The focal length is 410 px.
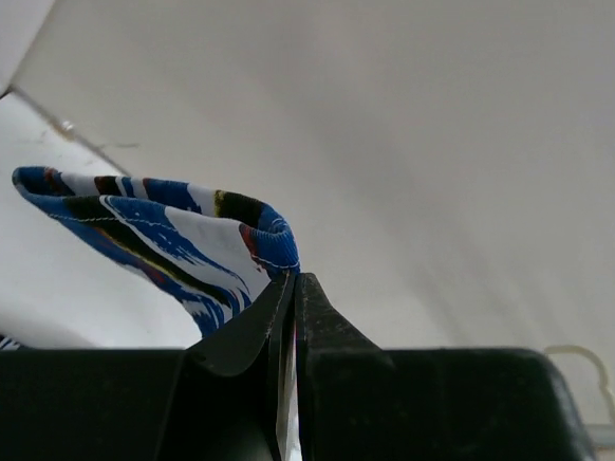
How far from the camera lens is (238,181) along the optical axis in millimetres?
495

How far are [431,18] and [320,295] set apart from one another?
299 mm

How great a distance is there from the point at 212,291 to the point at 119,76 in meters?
0.312

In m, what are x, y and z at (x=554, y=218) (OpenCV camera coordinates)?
(0.282, -0.014, 0.466)

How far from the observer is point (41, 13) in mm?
361

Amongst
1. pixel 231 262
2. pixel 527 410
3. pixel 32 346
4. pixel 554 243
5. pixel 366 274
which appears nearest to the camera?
pixel 527 410

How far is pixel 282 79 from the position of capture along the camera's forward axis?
0.388m

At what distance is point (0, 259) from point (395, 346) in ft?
1.986

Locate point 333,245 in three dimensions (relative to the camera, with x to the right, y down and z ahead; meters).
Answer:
(0.035, 0.021, 0.562)

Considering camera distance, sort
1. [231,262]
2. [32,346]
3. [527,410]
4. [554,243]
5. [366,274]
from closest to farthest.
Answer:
[527,410], [231,262], [32,346], [554,243], [366,274]

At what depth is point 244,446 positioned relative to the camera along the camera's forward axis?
0.212ft

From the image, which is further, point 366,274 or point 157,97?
point 366,274

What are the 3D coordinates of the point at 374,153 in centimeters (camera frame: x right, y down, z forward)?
(7.1, -8.1, 43.7)

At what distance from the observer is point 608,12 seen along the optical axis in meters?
0.305

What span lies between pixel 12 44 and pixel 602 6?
48.3 cm

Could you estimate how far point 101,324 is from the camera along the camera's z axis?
1.445 feet

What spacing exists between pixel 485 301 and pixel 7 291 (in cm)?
59.0

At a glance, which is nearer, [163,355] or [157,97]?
[163,355]

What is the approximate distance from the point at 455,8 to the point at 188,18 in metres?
0.222

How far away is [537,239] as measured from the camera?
1.629 ft

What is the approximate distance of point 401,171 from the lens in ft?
1.476

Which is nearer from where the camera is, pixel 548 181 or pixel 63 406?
pixel 63 406

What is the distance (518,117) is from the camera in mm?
380
